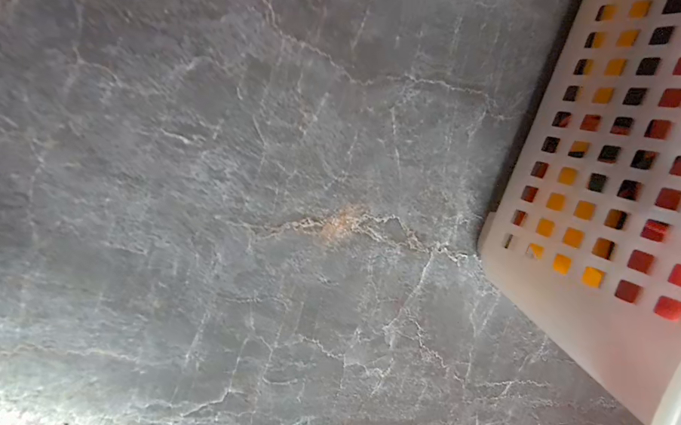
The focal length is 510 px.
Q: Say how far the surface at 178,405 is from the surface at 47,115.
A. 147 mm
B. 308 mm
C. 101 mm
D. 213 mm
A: C.
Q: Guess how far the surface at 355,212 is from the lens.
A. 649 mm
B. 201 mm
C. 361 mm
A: B.
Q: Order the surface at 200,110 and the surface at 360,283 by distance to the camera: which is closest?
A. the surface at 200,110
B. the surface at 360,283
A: A.
